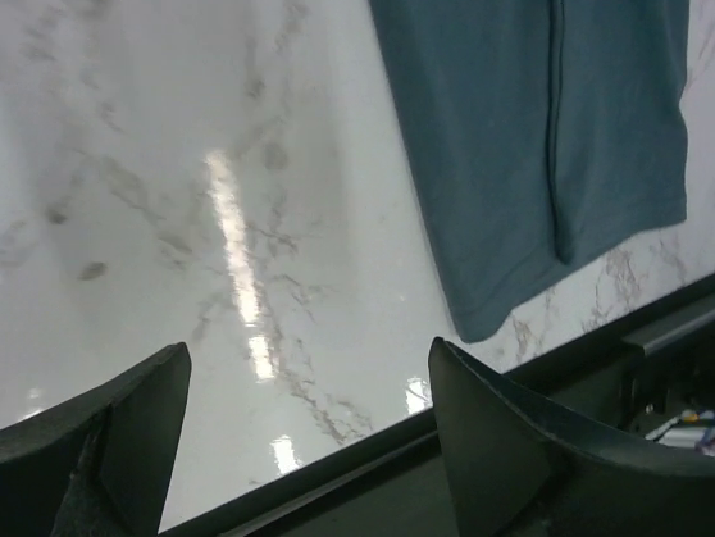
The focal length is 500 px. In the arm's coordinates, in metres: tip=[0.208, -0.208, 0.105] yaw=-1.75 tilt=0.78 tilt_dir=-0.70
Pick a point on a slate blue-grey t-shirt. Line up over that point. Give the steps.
Slate blue-grey t-shirt: pixel (537, 91)
Where the gripper would land: (218, 292)
Offset right in the picture ≈ 0.188 m
Offset up in the picture ≈ 0.099 m
Picture right, in the arm's axes = (cos(yaw), sin(yaw)) = (cos(-1.75), sin(-1.75)) = (-0.178, -0.984)
Picture up, in the arm's axes = (-sin(yaw), cos(yaw)) = (0.984, -0.178)
Move = offset right · picture right + offset up · picture up = 0.188 · (-0.178, -0.984) + 0.099 · (0.984, -0.178) = (0.064, -0.203) m
Goal = tip + move = (0.208, -0.208) + (0.064, -0.203) = (0.272, -0.411) m
Distance to move = √(0.064² + (-0.203)²) = 0.213 m
Lined up to begin with (within 0.02 m)? 0.213 ≥ 0.02, so no
